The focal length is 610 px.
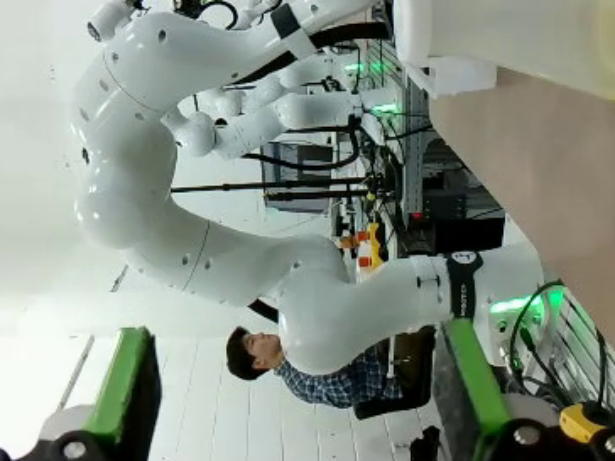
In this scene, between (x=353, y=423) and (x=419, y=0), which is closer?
(x=419, y=0)

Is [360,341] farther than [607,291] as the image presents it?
Yes

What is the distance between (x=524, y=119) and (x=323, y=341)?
42.7 centimetres

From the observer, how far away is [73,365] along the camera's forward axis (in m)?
3.627

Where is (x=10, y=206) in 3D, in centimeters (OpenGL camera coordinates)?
(-257.5, 17.3, -487.0)

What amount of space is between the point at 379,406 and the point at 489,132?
2212 mm

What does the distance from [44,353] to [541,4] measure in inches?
156.06

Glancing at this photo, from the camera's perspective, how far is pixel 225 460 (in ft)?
9.766

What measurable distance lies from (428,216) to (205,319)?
2.486 metres

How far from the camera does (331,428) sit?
3.224 m

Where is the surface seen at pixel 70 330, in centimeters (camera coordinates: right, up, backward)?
(-163.8, -71.5, -398.5)

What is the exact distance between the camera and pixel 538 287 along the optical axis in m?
0.844

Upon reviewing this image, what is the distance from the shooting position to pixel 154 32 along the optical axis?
0.606 meters

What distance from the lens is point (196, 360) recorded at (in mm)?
3685

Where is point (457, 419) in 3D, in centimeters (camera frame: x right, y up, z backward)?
(3.0, -3.8, -11.7)

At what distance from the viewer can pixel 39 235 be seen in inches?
197.56

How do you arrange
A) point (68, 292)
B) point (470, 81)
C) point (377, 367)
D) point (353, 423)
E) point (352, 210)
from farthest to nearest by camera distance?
point (68, 292) > point (353, 423) > point (352, 210) > point (377, 367) > point (470, 81)

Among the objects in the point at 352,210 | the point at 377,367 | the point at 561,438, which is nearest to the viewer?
the point at 561,438

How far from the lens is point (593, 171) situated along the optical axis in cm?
45.2

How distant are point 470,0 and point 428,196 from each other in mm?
1695

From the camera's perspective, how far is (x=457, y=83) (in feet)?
2.183

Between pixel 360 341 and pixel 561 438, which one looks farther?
pixel 360 341

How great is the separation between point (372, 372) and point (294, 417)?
0.921 metres
